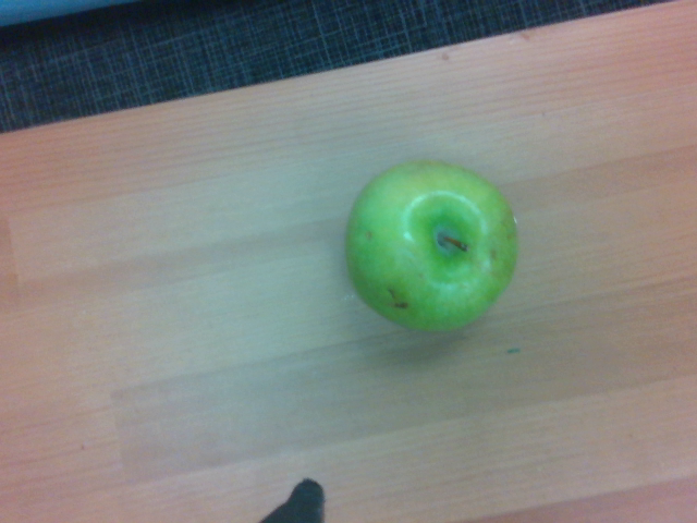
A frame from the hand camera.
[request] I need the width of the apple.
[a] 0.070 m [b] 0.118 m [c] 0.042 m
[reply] [a] 0.070 m
